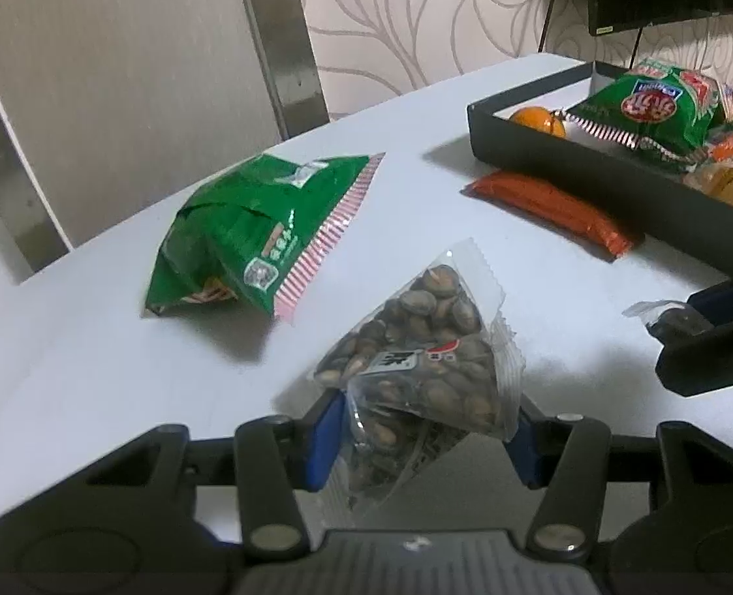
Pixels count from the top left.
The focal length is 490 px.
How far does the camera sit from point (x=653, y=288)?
21.7 cm.

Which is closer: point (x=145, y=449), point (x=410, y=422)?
Point (x=145, y=449).

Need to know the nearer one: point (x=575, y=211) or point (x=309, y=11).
Point (x=575, y=211).

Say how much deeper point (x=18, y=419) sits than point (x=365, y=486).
10.6 cm.

